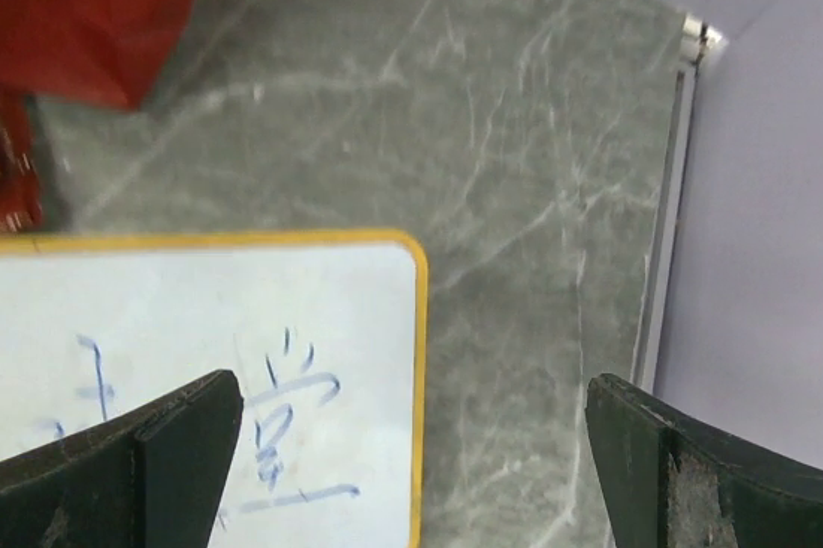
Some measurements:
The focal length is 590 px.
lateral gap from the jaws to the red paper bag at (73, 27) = 21.7 cm left
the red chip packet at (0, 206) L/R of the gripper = Left
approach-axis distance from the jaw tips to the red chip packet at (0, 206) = 19.6 cm
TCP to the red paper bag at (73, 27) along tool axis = 27.3 cm
